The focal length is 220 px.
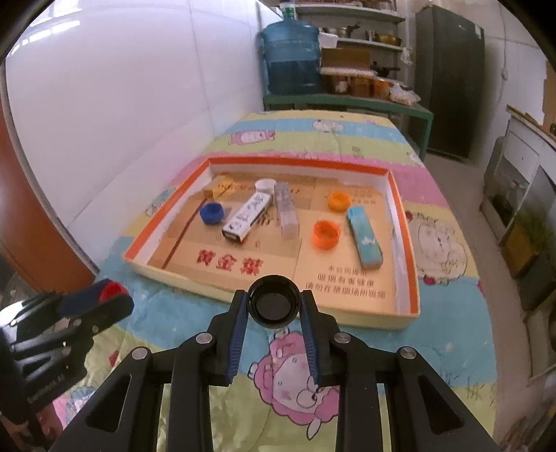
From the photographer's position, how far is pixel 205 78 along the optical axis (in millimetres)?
447

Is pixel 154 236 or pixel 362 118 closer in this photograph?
pixel 154 236

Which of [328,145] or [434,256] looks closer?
[434,256]

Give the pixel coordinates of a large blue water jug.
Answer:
[292,58]

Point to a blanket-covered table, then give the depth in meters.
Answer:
[438, 245], 0.218 meters

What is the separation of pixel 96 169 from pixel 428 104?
2109 millimetres

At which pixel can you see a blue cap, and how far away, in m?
[212,212], 0.272 m

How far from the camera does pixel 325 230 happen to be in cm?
23.6

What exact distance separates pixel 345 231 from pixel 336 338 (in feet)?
0.594

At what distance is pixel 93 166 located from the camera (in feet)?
0.717

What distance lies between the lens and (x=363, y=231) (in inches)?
8.88

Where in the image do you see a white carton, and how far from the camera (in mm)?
[247,219], 248 mm

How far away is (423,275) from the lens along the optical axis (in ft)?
0.633

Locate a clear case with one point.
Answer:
[286, 210]

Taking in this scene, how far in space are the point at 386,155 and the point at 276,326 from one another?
41.2cm

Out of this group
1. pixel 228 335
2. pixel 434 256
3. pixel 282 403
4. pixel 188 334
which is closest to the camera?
pixel 228 335

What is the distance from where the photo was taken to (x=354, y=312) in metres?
0.146

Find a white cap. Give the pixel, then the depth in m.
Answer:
(265, 184), 0.305 m

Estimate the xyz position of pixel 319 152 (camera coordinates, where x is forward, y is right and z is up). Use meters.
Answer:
(0.404, 0.081, 0.143)

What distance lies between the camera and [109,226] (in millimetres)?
259

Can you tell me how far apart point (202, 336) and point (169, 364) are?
18 millimetres

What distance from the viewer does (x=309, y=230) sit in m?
0.245

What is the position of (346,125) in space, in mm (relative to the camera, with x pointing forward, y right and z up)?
(537, 188, 281)
